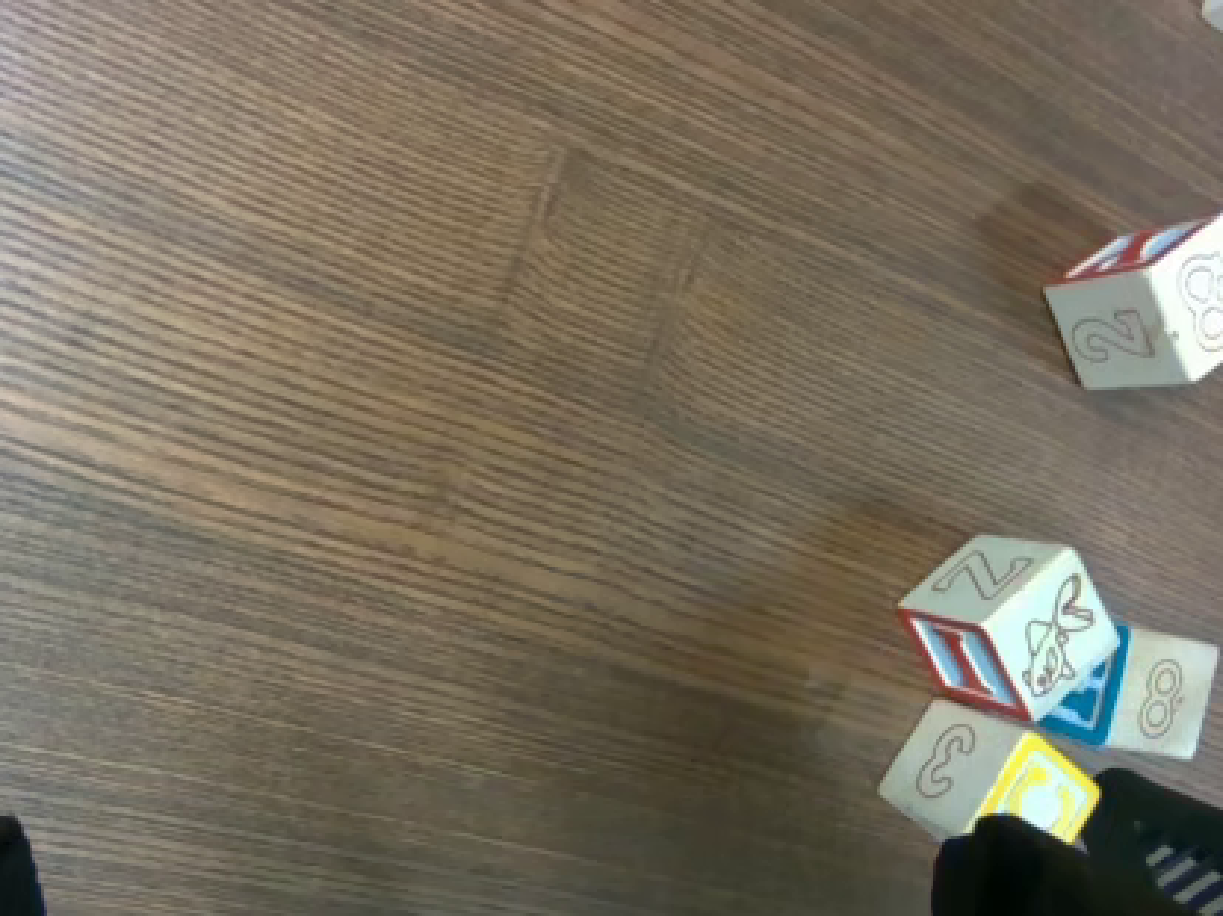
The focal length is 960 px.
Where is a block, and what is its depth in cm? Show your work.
Position in the image: (1005, 613)
Edge pixels: (967, 545), (1052, 708)
Apparent size = sqrt((1052 - 967)**2 + (708 - 545)**2) = 184 px
Actual size ~ 4.2 cm
Depth = focal length * actual size / apparent size = 960 * 4.2 / 184 = 21.9 cm
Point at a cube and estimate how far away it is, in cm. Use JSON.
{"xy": [1156, 305], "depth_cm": 21.7}
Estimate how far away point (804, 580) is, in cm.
22.9
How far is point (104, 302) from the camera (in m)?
0.178
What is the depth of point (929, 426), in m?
0.236
